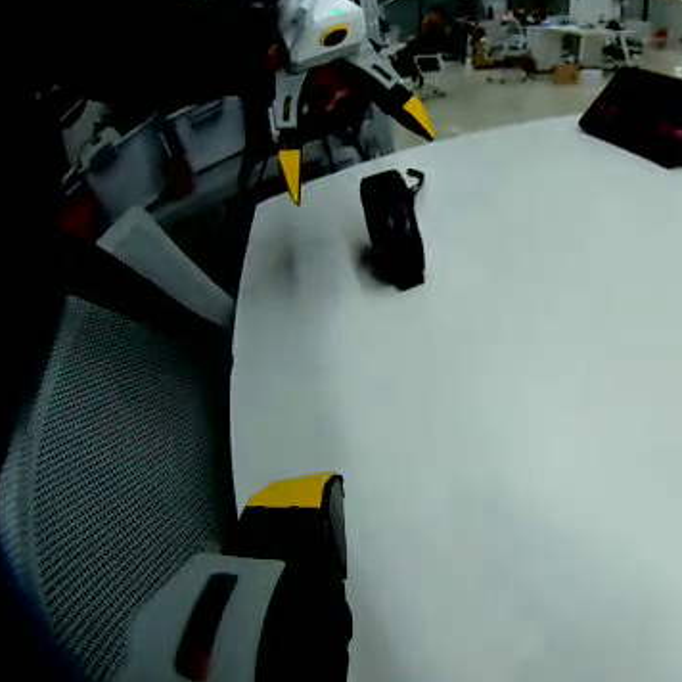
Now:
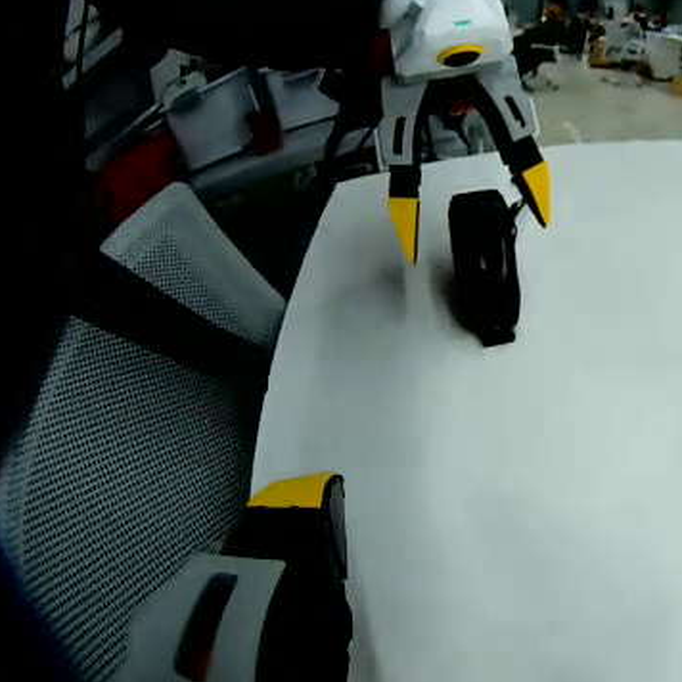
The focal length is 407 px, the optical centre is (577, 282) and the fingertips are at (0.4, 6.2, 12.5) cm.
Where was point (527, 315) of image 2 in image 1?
[433, 263]
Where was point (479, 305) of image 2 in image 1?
[392, 259]
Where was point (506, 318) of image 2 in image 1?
[415, 265]
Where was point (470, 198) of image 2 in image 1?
[375, 179]
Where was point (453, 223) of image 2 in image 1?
[364, 202]
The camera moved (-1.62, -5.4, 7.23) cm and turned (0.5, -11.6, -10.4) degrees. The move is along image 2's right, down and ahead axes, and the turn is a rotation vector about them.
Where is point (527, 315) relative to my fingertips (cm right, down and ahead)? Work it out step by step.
Match in image 1: (433, 263)
Lens distortion: small
Corrected for the turn = (433, 263) rotated by (-0.5, 11.6, 10.4) degrees = (525, 250)
Parallax in y = 250 - 315 = -65 px
Pixels from centre = 250 - 282 = -32 px
Depth = (focal length * move down - pixels from centre * move ahead) / parallax = (407 * (-5.4) - (-32) * 7.23) / (-65) = (-2197.8 - (-231.36)) / (-65) = -1966.44 / (-65) = 30.3 cm
Right of the camera = (x - centre x) * depth / focal length = (527 - 577) * 30.3 / 407 = -3.7 cm
Down from the camera = (y - centre y) * depth / focal length = (315 - 282) * 30.3 / 407 = 2.5 cm
Offset = (right, down, depth) - fingertips = (-3.7, 2.5, 30.3) - (0.4, 6.2, 12.5) = (-4.1, -3.7, 17.8) cm
Would the fingertips close on that exact spot? no
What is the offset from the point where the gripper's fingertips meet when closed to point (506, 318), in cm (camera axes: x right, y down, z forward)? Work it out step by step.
Match in image 1: (415, 265)
Lens distortion: small
Corrected for the turn = (415, 265) rotated by (-0.5, 11.6, 10.4) degrees = (509, 249)
Parallax in y = 249 - 318 = -69 px
Pixels from centre = 249 - 282 = -33 px
Depth = (focal length * move down - pixels from centre * move ahead) / parallax = (407 * (-5.4) - (-33) * 7.23) / (-69) = (-2197.8 - (-238.59)) / (-69) = -1959.21 / (-69) = 28.4 cm
Right of the camera = (x - centre x) * depth / focal length = (506 - 577) * 28.4 / 407 = -5.0 cm
Down from the camera = (y - centre y) * depth / focal length = (318 - 282) * 28.4 / 407 = 2.5 cm
Offset = (right, down, depth) - fingertips = (-5.0, 2.5, 28.4) - (0.4, 6.2, 12.5) = (-5.4, -3.7, 15.9) cm
Would the fingertips close on that exact spot? no
